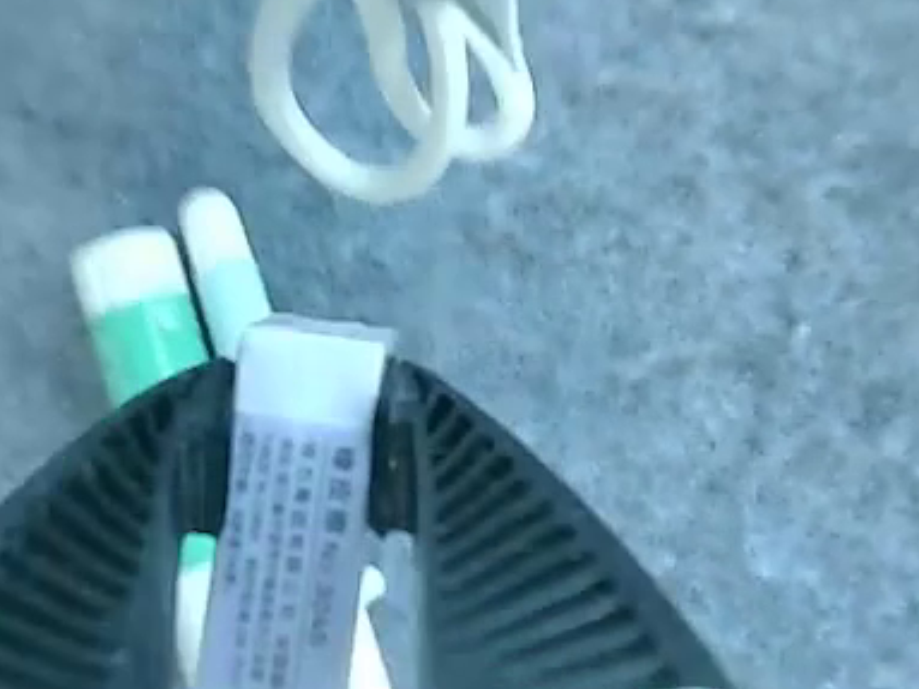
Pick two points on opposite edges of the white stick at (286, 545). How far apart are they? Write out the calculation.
True size ≈ 1.6 cm
Endpoints: (221, 536), (363, 556)
Size in the image = sqrt((363 - 221)^2 + (556 - 536)^2) = 143 px
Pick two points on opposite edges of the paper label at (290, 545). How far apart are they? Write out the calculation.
True size ≈ 1.6 cm
Endpoints: (221, 536), (366, 556)
Size in the image = sqrt((366 - 221)^2 + (556 - 536)^2) = 146 px
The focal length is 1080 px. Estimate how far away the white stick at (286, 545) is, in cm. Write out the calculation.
Depth = focal length * true size / size in the image = 1080 * 1.6 / 143 = 12.1 cm
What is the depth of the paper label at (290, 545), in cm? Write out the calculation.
Depth = focal length * true size / size in the image = 1080 * 1.6 / 146 = 11.8 cm
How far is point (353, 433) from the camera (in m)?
0.122
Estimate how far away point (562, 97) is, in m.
0.204
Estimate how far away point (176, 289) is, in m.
0.196
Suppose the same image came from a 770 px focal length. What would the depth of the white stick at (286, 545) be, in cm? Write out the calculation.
Depth = focal length * true size / size in the image = 770 * 1.6 / 143 = 8.6 cm
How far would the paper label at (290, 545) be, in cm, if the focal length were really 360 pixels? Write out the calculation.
Depth = focal length * true size / size in the image = 360 * 1.6 / 146 = 3.9 cm
